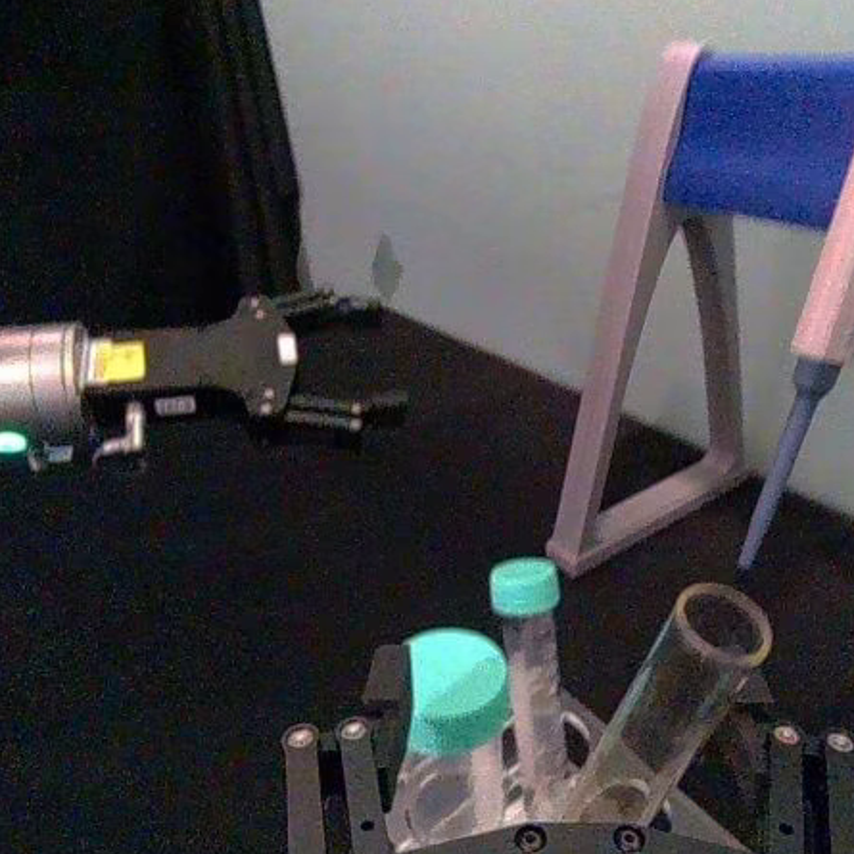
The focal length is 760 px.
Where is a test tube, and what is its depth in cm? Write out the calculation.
Pixel: (672, 732)
Edge pixels: (627, 692), (706, 736)
Size in pixels = √((706 − 627)² + (736 − 692)²) = 90 px
Actual size ≈ 1.7 cm
Distance = focal length × actual size ÷ size in pixels = 760 × 1.7 ÷ 90 = 14.4 cm
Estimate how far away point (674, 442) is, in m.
0.576
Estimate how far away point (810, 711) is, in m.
0.344
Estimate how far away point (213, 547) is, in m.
0.456
